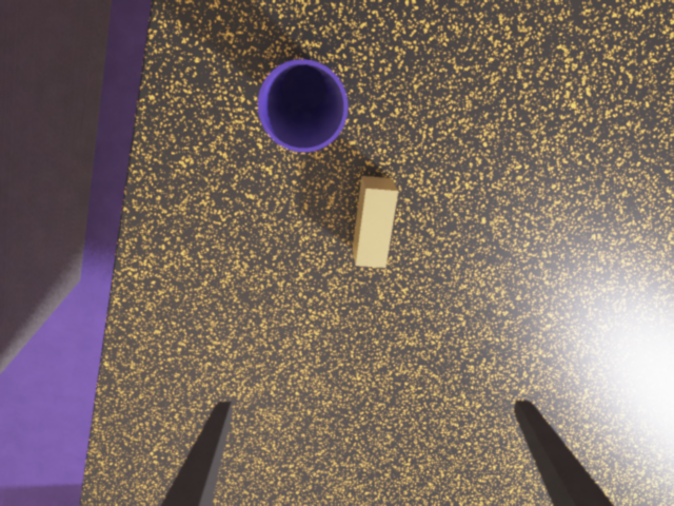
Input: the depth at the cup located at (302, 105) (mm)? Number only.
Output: 473
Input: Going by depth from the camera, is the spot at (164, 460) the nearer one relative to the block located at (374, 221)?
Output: No
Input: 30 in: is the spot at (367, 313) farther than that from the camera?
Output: No
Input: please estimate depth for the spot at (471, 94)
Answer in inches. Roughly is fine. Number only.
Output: 19
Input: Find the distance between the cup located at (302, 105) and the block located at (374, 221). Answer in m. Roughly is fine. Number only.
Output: 0.13
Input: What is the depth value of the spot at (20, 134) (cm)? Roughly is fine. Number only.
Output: 78
